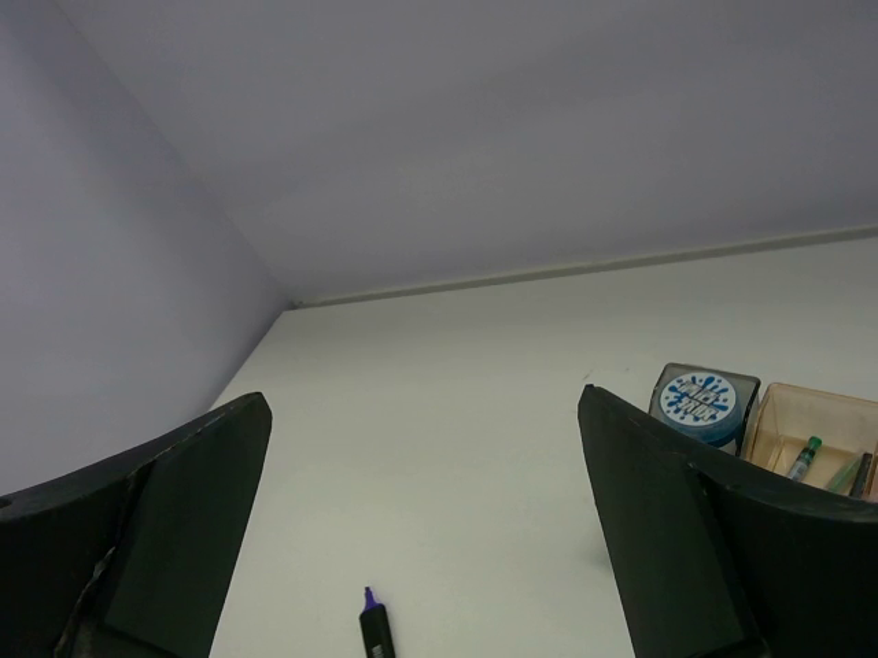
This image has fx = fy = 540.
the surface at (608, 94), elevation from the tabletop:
218 millimeters
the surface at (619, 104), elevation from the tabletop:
203 millimeters
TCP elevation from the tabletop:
358 millimeters
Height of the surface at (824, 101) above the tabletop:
148 millimeters
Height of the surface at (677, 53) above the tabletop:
239 millimeters
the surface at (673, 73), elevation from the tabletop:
219 millimeters
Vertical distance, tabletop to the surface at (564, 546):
0 millimeters
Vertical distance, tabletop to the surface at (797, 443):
39 millimeters
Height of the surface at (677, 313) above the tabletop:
0 millimeters
